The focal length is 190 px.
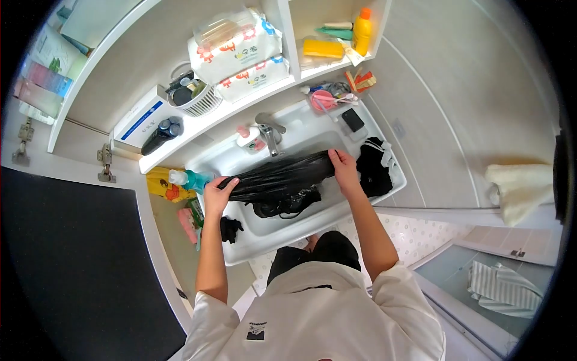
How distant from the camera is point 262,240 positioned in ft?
2.266

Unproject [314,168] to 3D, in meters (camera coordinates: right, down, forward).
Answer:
(0.086, -0.022, 0.519)

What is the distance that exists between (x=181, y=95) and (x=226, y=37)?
18.6 centimetres

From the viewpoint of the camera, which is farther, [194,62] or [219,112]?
[219,112]

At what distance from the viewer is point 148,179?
0.636m

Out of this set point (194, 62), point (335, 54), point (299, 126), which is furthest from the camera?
point (299, 126)

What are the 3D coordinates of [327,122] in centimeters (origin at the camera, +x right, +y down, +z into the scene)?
(18.5, -22.8, 74.4)

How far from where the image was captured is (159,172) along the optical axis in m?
0.652

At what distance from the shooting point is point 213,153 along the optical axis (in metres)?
0.713

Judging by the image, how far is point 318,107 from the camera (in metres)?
0.623

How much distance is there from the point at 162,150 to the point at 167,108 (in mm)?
127

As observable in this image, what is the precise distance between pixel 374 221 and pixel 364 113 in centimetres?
45.6

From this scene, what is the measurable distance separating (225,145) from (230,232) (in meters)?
0.342

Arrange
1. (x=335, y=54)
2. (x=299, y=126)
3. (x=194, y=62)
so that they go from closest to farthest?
(x=194, y=62)
(x=335, y=54)
(x=299, y=126)

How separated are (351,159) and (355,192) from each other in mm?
95

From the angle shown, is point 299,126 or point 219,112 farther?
point 299,126

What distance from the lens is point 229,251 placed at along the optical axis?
2.257ft

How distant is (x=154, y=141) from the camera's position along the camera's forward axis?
15.56 inches

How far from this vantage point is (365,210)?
41.6 centimetres

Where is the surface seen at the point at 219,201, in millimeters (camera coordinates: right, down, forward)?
(-174, 67, 483)

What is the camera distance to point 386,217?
4.419 ft

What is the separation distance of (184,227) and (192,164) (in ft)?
1.492

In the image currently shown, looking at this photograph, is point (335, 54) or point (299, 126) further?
point (299, 126)
